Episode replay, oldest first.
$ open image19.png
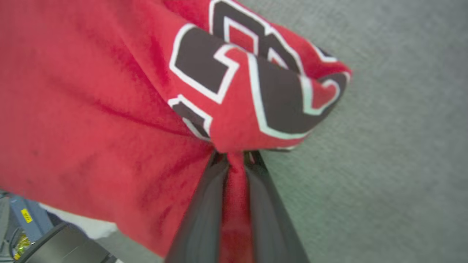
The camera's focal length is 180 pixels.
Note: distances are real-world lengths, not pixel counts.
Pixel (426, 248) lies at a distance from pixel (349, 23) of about 15.1 cm.
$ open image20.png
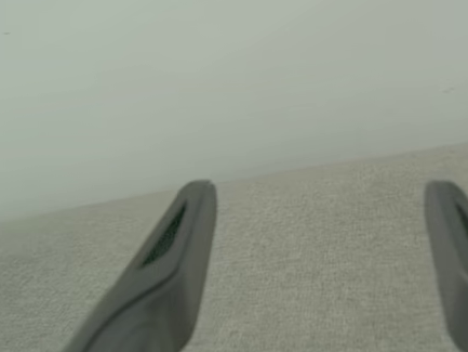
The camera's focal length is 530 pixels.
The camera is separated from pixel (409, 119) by 59.3 cm.
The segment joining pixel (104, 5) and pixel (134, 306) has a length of 59.5 cm.
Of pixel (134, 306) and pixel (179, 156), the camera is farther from pixel (179, 156).
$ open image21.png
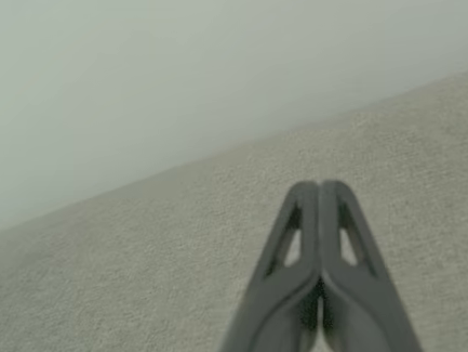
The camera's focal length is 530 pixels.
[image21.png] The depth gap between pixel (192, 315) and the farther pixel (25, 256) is 19.1 cm.
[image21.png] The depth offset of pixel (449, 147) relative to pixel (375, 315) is 24.3 cm.
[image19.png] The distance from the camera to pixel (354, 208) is 10.7 cm.
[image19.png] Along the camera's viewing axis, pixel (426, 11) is 9.3 cm out.
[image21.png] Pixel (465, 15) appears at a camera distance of 53.3 cm.
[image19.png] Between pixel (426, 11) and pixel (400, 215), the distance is 12.1 cm.
